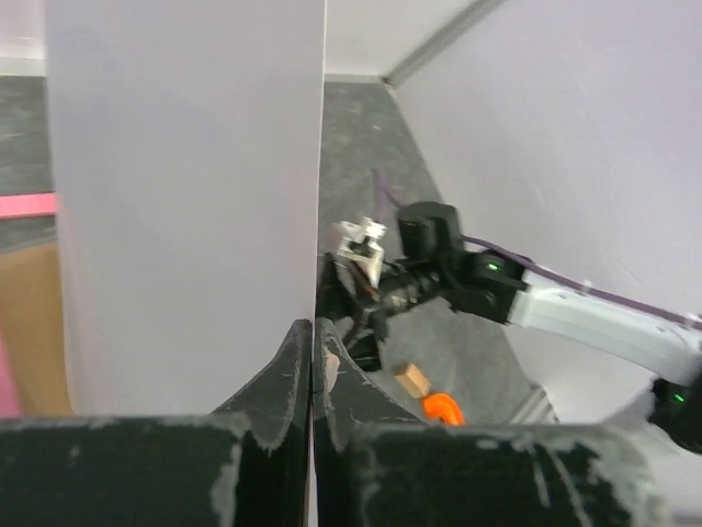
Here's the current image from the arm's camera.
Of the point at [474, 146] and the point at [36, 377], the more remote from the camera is the point at [474, 146].
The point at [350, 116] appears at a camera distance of 88.7 centimeters.
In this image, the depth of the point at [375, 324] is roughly 52.5 centimeters.
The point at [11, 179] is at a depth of 45.4 centimeters.
